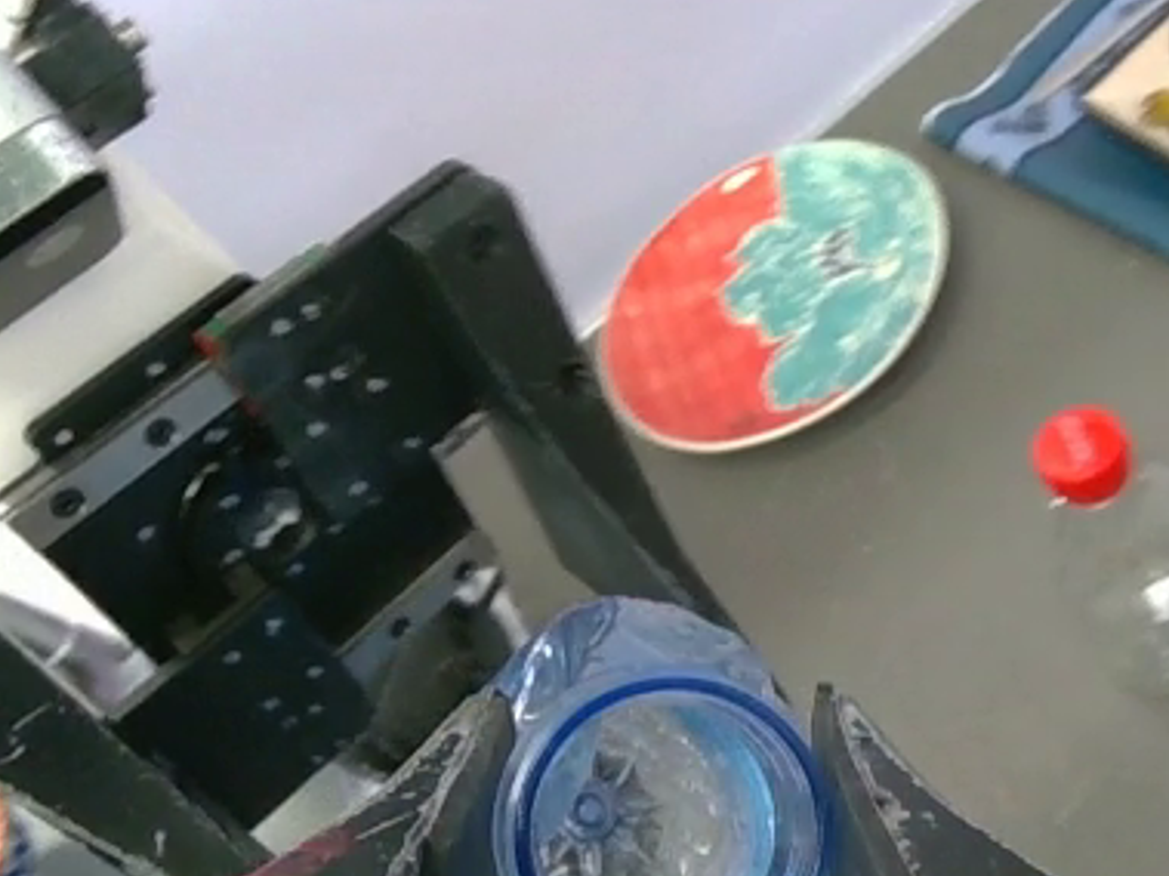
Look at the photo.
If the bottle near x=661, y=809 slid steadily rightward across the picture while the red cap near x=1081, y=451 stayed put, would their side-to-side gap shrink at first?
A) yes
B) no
A

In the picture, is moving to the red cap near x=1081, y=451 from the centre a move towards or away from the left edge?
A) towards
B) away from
B

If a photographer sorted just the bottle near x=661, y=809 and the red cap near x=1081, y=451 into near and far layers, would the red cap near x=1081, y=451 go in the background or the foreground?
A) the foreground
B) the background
B

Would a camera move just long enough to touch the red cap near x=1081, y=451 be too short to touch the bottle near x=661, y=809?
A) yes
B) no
B

